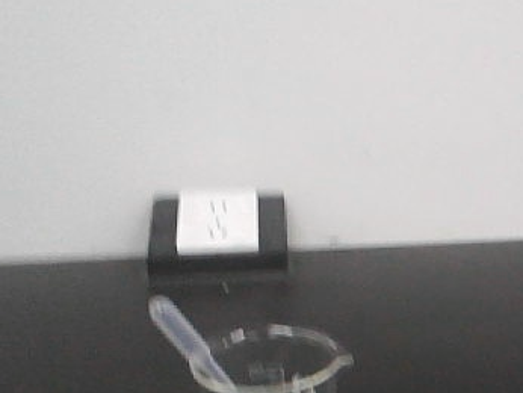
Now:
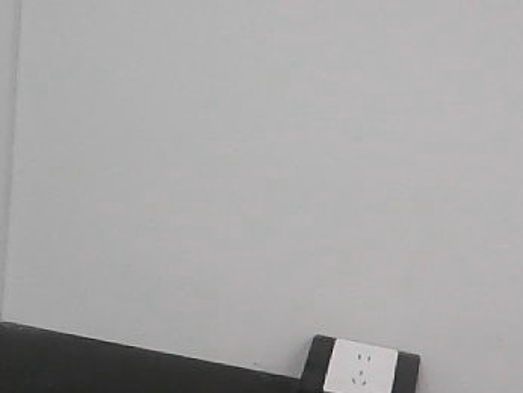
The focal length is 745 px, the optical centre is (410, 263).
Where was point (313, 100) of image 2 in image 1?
out of view
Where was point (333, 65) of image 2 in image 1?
out of view
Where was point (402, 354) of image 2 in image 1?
[262, 196]
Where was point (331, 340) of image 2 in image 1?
[175, 198]
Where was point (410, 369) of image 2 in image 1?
[275, 211]
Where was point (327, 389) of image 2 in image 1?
[181, 250]
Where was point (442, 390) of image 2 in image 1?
[317, 226]
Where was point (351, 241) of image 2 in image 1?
[168, 74]
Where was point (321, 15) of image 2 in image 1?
out of view
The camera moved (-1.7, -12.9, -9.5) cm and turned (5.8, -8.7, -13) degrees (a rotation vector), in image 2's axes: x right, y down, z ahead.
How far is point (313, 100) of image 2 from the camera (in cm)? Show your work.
In image 1: out of view, so can't triangulate
Depth ≈ 90.2 cm
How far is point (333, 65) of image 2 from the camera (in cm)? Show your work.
In image 1: out of view, so can't triangulate
Depth ≈ 89.1 cm
